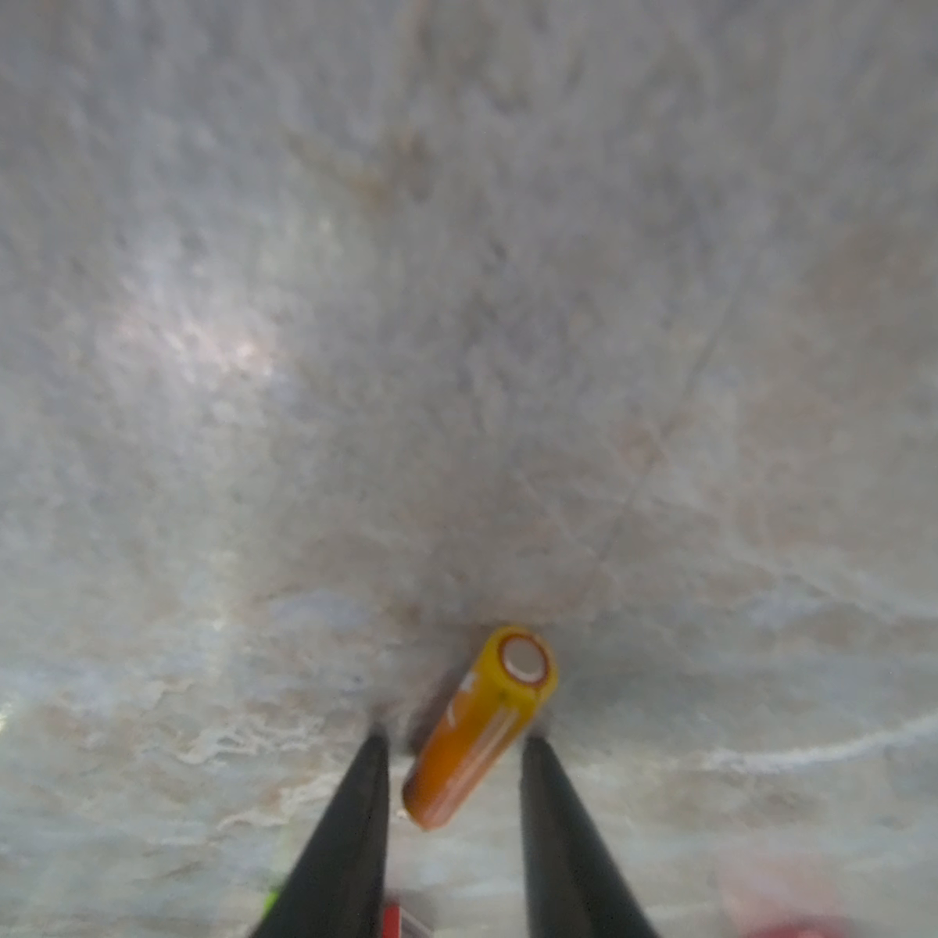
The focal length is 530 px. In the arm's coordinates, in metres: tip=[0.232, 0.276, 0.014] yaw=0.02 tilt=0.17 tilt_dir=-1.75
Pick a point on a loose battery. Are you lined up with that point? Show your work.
Loose battery: at (474, 730)
Where the gripper would land: (448, 769)
Gap right in the image ≈ 0.004 m
Gap up in the image ≈ 0.022 m
Image right, in the arm's axes = (cos(yaw), sin(yaw)) = (cos(0.02), sin(0.02)) = (1.000, 0.020)
Image up, in the arm's axes = (-sin(yaw), cos(yaw)) = (-0.020, 1.000)
Move = gap right · image right + gap up · image up = 0.004 · (1.000, 0.020) + 0.022 · (-0.020, 1.000) = (0.004, 0.022) m
Target = tip + move = (0.232, 0.276) + (0.004, 0.022) = (0.236, 0.298) m
Distance to move = √(0.004² + 0.022²) = 0.022 m
Lined up (within 0.02 m)? 0.022 ≥ 0.02, so no
